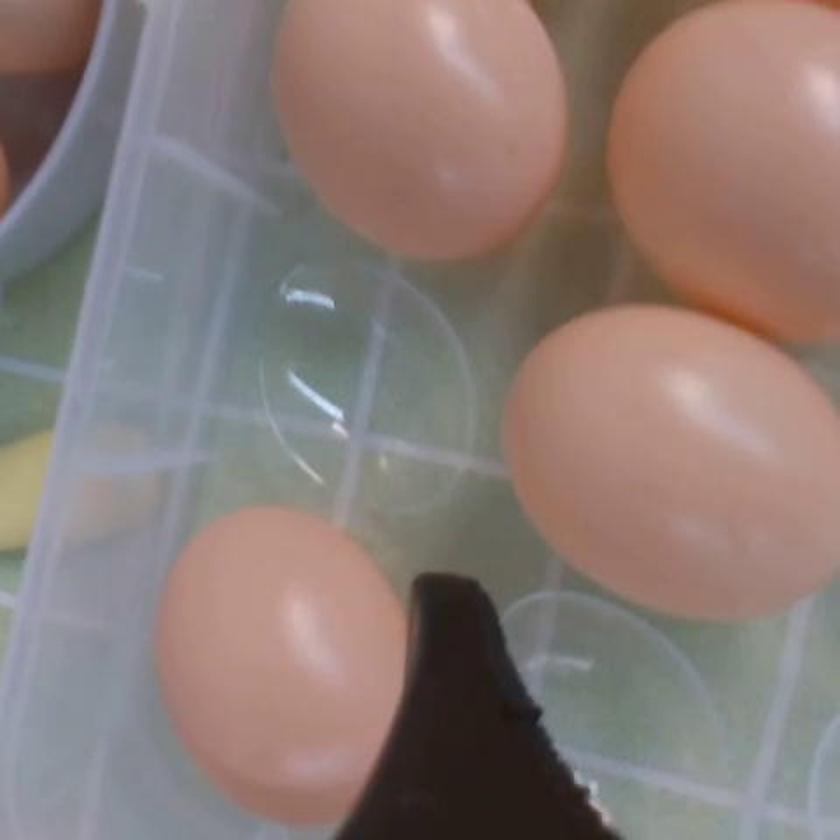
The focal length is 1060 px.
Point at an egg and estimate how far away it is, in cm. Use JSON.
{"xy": [282, 630], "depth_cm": 16.4}
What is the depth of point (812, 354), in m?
0.177
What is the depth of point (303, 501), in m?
0.201
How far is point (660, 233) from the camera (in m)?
0.152
